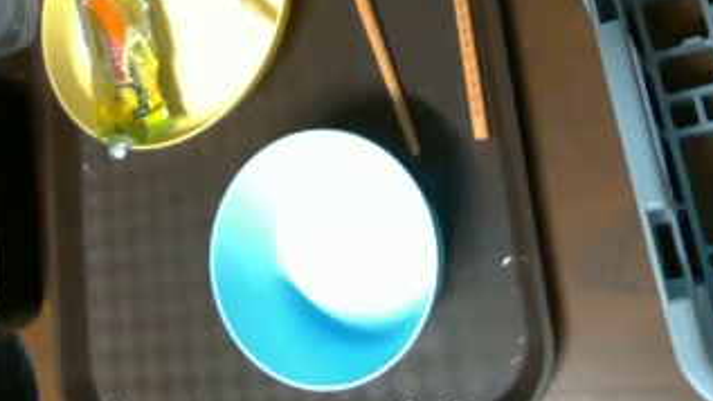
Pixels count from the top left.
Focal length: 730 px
the spot at pixel (226, 253) camera range:
371 mm.
the spot at pixel (106, 395) depth from viewpoint:
453 mm.
the spot at pixel (612, 233) observed depth:
332 mm.
camera depth of the spot at pixel (142, 266):
446 mm.
lens-to-spot at pixel (268, 190) distance:
375 mm.
the spot at pixel (82, 332) ↔ the spot at pixel (612, 233) distance:
320 mm.
Euclidean the spot at pixel (142, 266)–the spot at pixel (268, 190):
118 mm.
the spot at pixel (82, 332) depth value:
462 mm.
